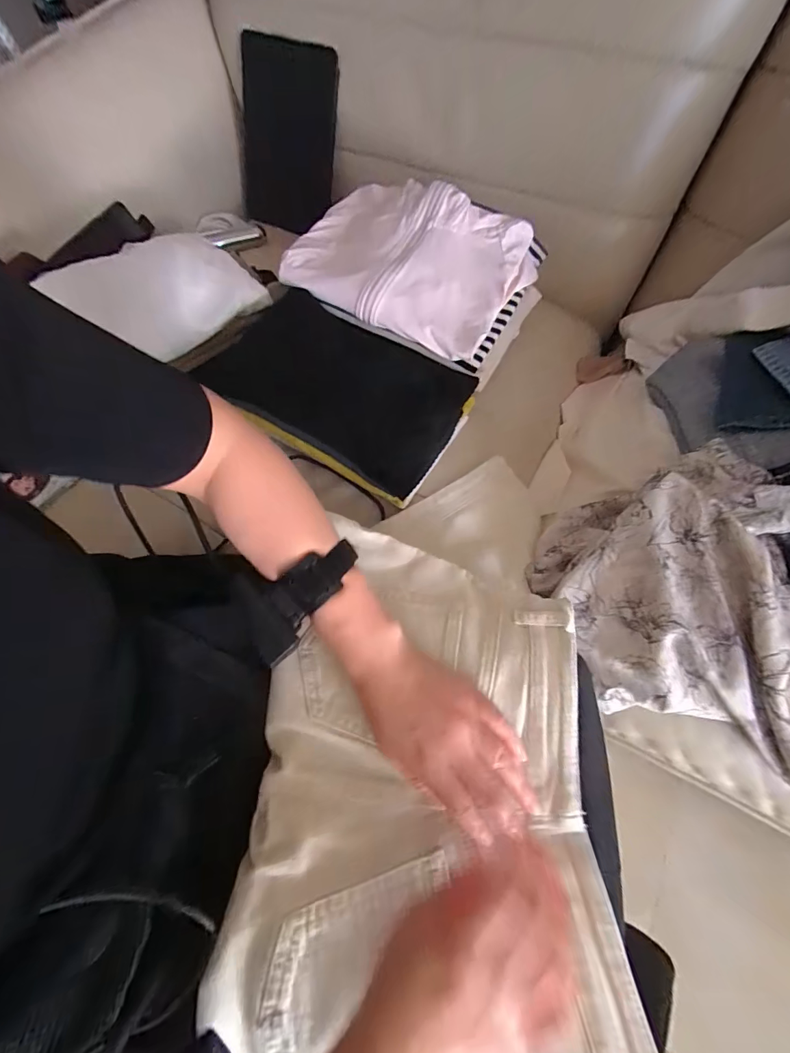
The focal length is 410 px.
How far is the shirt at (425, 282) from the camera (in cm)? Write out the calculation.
Edges: (327, 211), (510, 301)
Real size ≈ 26.8 cm
Size in the image = √((510 - 327)² + (301 - 211)²) = 204 px
Depth = focal length × real size / size in the image = 410 × 26.8 / 204 = 53.9 cm
